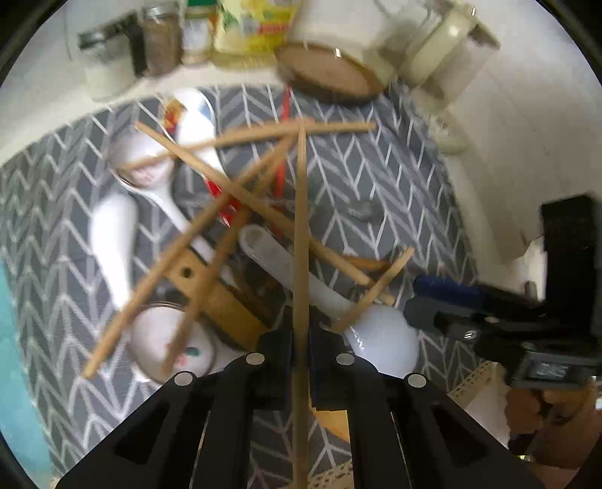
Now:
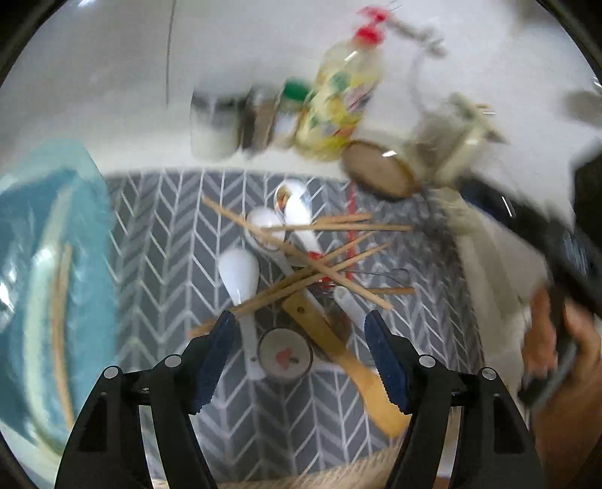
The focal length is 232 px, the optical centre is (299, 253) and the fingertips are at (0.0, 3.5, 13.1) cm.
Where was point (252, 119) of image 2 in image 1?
[142, 38]
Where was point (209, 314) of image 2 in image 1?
[83, 295]
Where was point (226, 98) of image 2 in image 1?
[110, 25]
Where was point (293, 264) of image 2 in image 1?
[186, 203]
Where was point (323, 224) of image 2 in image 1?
[228, 138]
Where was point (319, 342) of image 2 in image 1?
[219, 321]
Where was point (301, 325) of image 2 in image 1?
[190, 298]
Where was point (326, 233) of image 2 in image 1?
[240, 151]
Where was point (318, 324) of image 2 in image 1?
[215, 292]
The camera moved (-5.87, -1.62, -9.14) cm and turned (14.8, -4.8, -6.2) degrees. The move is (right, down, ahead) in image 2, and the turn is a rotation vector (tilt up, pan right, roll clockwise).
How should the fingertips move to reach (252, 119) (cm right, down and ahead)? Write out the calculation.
Same point in image 1: (142, 38)
Lens distortion: too large to triangulate
Depth by eye: about 25.6 cm
Right of the camera: about -6.0 cm
Down from the camera: about -17.2 cm
Offset = (right, down, depth) - fingertips = (-6.0, -17.2, 25.6) - (0.0, 3.5, 13.1) = (-6.0, -20.7, 12.5) cm
Is that point where the fingertips would close? no
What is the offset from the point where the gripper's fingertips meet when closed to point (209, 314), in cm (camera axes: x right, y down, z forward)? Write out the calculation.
Same point in image 1: (83, 295)
Lens distortion: too large to triangulate
Depth by eye: about 19.8 cm
Right of the camera: about -8.4 cm
Down from the camera: about 5.7 cm
Offset = (right, down, depth) - fingertips = (-8.4, 5.7, 19.8) - (0.0, 3.5, 13.1) = (-8.4, 2.2, 6.7) cm
Is that point where the fingertips would close? no
